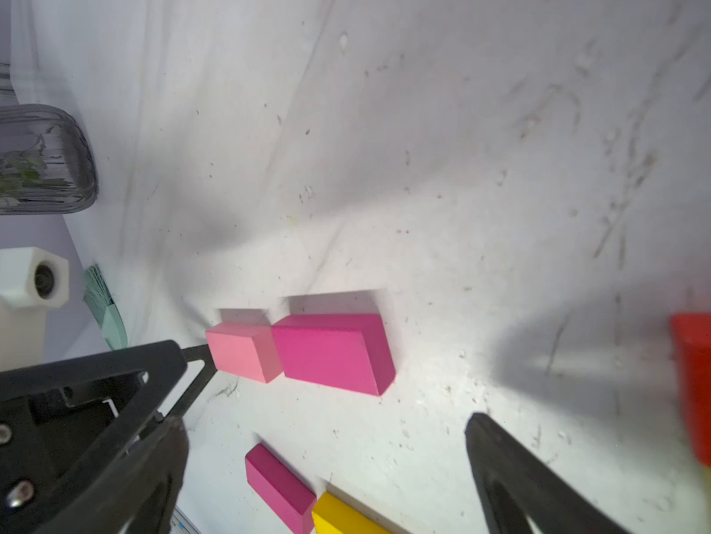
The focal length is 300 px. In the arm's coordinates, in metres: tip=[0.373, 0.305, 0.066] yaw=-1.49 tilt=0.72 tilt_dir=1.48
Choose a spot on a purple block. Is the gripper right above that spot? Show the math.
Purple block: pixel (333, 349)
Going straight down, the gripper lands at: (385, 371)
Gap right in the image ≈ -0.023 m
Gap up in the image ≈ 0.003 m
Image right, in the arm's axes = (cos(yaw), sin(yaw)) = (cos(-1.49), sin(-1.49)) = (0.081, -0.997)
Image up, in the arm's axes = (-sin(yaw), cos(yaw)) = (0.997, 0.081)
Move = gap right · image right + gap up · image up = -0.023 · (0.081, -0.997) + 0.003 · (0.997, 0.081) = (0.001, 0.023) m
New position = tip + move = (0.373, 0.305) + (0.001, 0.023) = (0.374, 0.328) m
Length of the move = √(0.001² + 0.023²) = 0.023 m
Lined up (within 0.02 m)? 0.023 ≥ 0.02, so no
